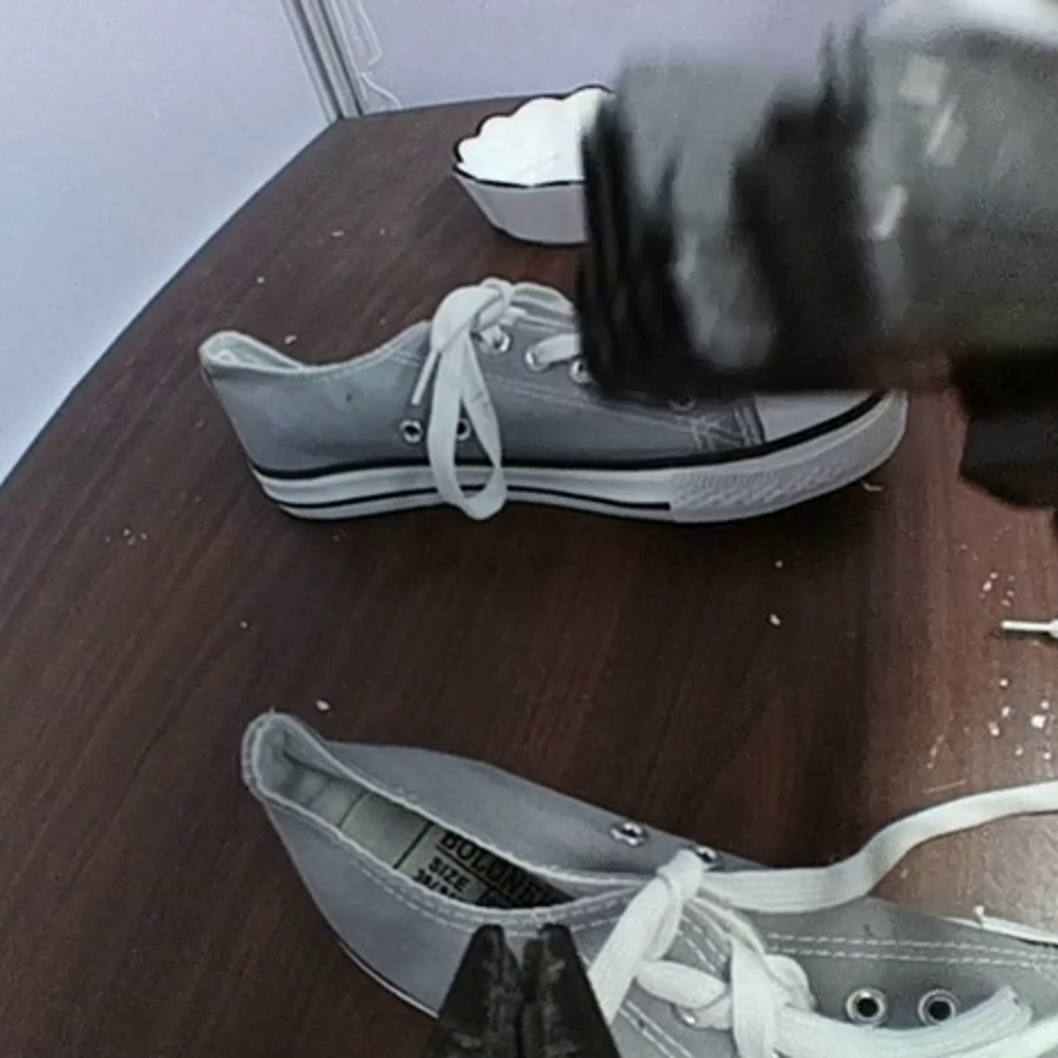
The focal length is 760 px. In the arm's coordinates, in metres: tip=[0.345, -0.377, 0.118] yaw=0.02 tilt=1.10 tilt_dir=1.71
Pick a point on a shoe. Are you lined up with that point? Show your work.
Shoe: at (475, 412)
Spot straight below the gripper: (614, 1010)
Gap right in the picture ≈ -0.026 m
Gap up in the picture ≈ 0.168 m
Picture right, in the arm's axes = (cos(yaw), sin(yaw)) = (cos(0.02), sin(0.02)) = (1.000, 0.020)
Picture up, in the arm's axes = (-sin(yaw), cos(yaw)) = (-0.020, 1.000)
Move = gap right · picture right + gap up · picture up = -0.026 · (1.000, 0.020) + 0.168 · (-0.020, 1.000) = (-0.029, 0.167) m
Goal = tip + move = (0.345, -0.377) + (-0.029, 0.167) = (0.316, -0.210) m
Length of the move = √((-0.029)² + 0.167²) = 0.169 m
Lined up (within 0.02 m)? 0.169 ≥ 0.02, so no
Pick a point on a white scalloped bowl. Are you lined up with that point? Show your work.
White scalloped bowl: at (530, 186)
Spot straight below the gripper: (614, 1010)
Gap right in the picture ≈ -0.008 m
Gap up in the picture ≈ 0.347 m
Picture right, in the arm's axes = (cos(yaw), sin(yaw)) = (cos(0.02), sin(0.02)) = (1.000, 0.020)
Picture up, in the arm's axes = (-sin(yaw), cos(yaw)) = (-0.020, 1.000)
Move = gap right · picture right + gap up · picture up = -0.008 · (1.000, 0.020) + 0.347 · (-0.020, 1.000) = (-0.015, 0.347) m
Goal = tip + move = (0.345, -0.377) + (-0.015, 0.347) = (0.330, -0.030) m
Length of the move = √((-0.015)² + 0.347²) = 0.347 m
Lined up (within 0.02 m)? 0.347 ≥ 0.02, so no
